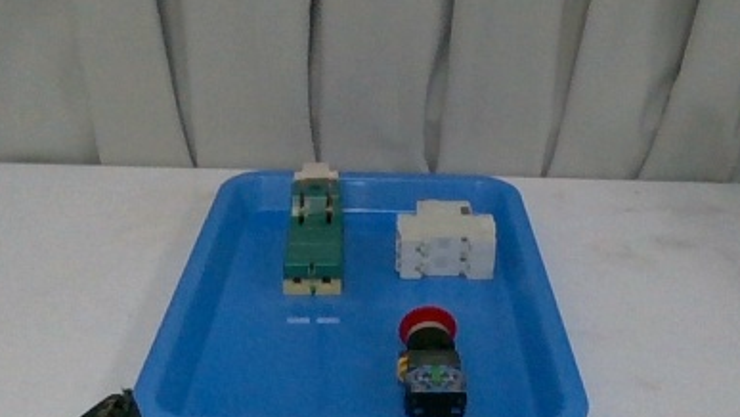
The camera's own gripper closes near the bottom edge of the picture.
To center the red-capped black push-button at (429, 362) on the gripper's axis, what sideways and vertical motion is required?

It's 27 millimetres right and 223 millimetres down.

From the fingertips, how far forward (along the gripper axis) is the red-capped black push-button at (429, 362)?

283 millimetres more.

